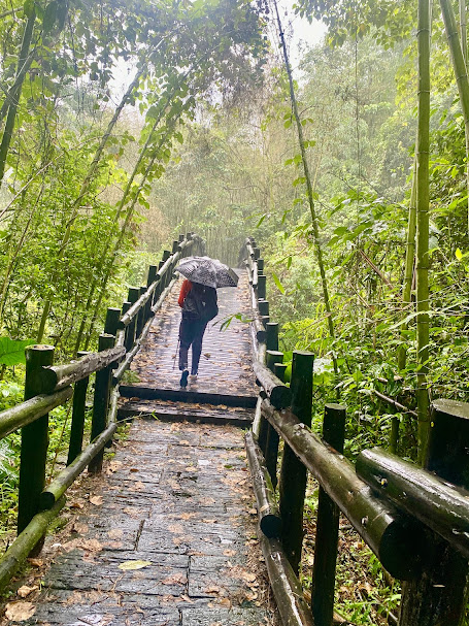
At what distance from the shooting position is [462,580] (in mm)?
1048

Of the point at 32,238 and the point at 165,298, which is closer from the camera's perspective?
the point at 32,238

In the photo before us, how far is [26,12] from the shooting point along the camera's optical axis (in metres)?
2.76

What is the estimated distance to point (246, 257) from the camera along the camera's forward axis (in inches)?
720

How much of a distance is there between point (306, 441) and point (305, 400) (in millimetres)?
371

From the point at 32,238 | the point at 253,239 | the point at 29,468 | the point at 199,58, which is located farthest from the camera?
the point at 253,239

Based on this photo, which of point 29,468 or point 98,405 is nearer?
point 29,468

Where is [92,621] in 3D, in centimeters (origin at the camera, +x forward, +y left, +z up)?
(197, 63, -136)

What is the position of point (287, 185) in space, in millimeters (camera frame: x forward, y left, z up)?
(19672, -2294, 5584)

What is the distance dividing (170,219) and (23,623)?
2243cm

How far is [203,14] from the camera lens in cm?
516

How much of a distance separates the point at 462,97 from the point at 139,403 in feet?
14.9

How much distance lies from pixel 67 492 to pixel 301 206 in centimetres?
1801

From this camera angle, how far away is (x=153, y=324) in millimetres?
8966

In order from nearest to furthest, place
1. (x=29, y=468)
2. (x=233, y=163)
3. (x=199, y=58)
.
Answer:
(x=29, y=468)
(x=199, y=58)
(x=233, y=163)

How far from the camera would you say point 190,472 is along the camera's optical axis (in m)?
3.88

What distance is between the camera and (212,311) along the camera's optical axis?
6127 mm

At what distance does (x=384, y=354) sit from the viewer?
327 cm

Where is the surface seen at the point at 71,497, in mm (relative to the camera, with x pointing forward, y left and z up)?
(3218, 1173, -1328)

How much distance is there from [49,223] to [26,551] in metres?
4.03

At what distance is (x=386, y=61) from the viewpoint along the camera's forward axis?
1800cm

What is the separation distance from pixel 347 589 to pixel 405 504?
210 centimetres
